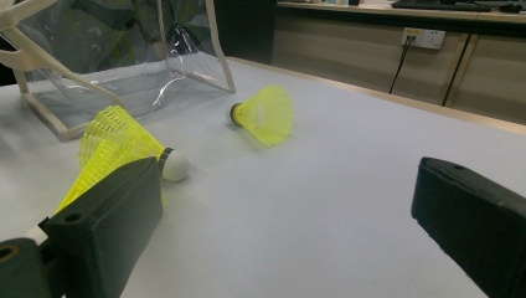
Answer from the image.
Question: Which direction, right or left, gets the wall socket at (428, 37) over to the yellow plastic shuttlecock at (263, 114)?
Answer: Left.

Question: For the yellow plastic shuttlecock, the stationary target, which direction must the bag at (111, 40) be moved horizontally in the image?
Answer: Right.

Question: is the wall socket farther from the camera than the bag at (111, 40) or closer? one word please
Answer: Farther.

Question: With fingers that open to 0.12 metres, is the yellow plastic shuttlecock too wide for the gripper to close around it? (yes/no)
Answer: No.

